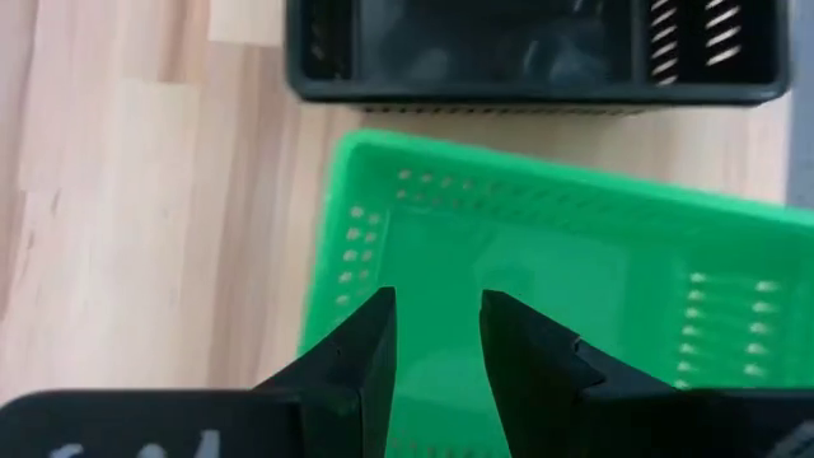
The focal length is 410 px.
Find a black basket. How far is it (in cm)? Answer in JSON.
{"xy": [534, 51], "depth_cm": 21.0}
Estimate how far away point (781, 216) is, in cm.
12.2
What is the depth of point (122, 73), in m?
0.229
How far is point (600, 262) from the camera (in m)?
0.208
